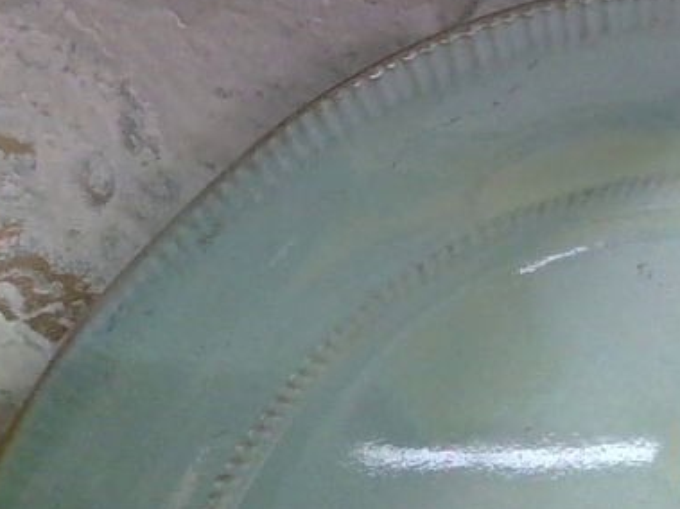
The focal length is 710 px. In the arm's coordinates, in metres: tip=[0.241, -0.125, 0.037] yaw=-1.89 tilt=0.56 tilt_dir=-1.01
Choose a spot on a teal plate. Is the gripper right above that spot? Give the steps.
Teal plate: pixel (415, 355)
Going straight down, the gripper lands at: (309, 394)
Offset right in the picture ≈ 0.019 m
Offset up in the picture ≈ 0.003 m
Picture right, in the arm's axes = (cos(yaw), sin(yaw)) = (cos(-1.89), sin(-1.89)) = (-0.314, -0.949)
Picture up, in the arm's axes = (-sin(yaw), cos(yaw)) = (0.949, -0.314)
Move = offset right × picture right + offset up × picture up = 0.019 × (-0.314, -0.949) + 0.003 × (0.949, -0.314) = (-0.003, -0.019) m
New position = tip + move = (0.241, -0.125) + (-0.003, -0.019) = (0.238, -0.144) m
Length of the move = √((-0.003)² + (-0.019)²) = 0.019 m
Lined up (within 0.02 m)? 0.019 < 0.02, so yes
